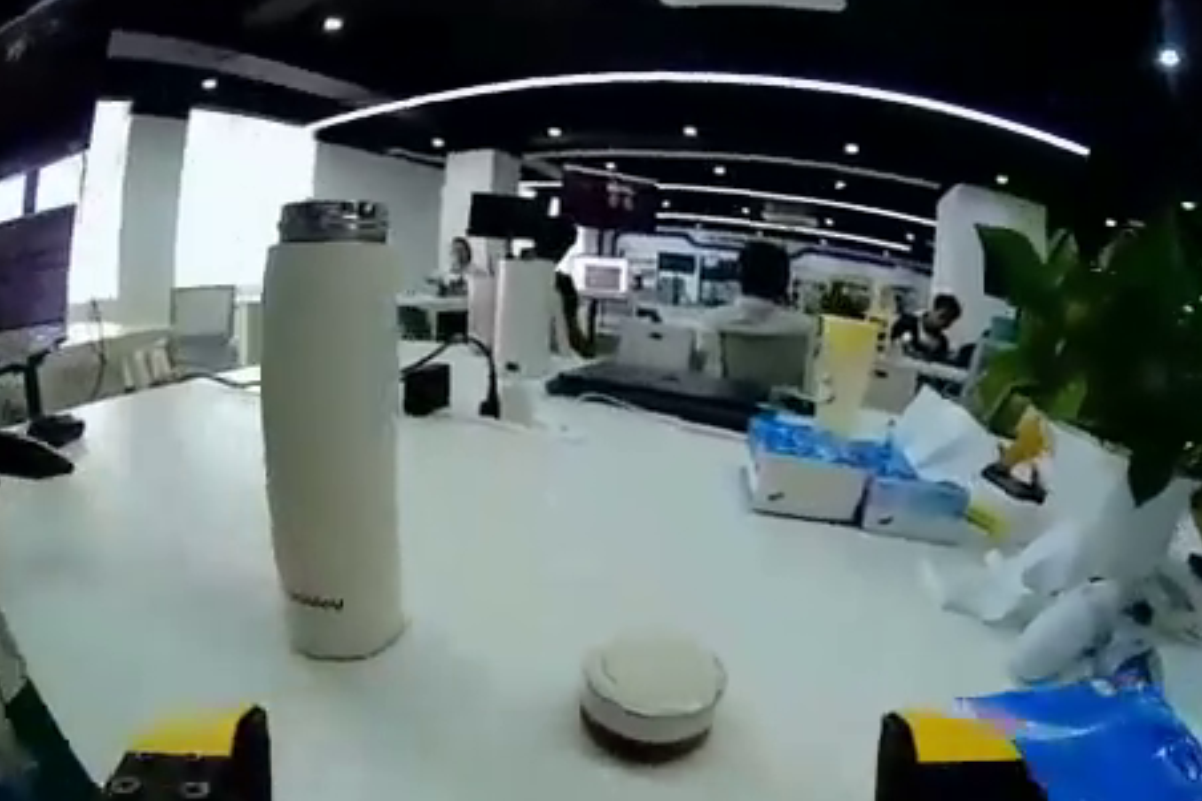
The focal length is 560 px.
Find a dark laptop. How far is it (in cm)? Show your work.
Location: (711, 403)
Endpoints: (558, 373), (757, 409)
Apparent size = √((757 - 558)² + (409 - 373)²) = 202 px
Actual size ≈ 30.8 cm
Depth = focal length · actual size / apparent size = 560 · 30.8 / 202 = 85.4 cm
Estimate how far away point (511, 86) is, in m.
3.726
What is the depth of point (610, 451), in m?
0.623
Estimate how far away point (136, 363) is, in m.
1.994
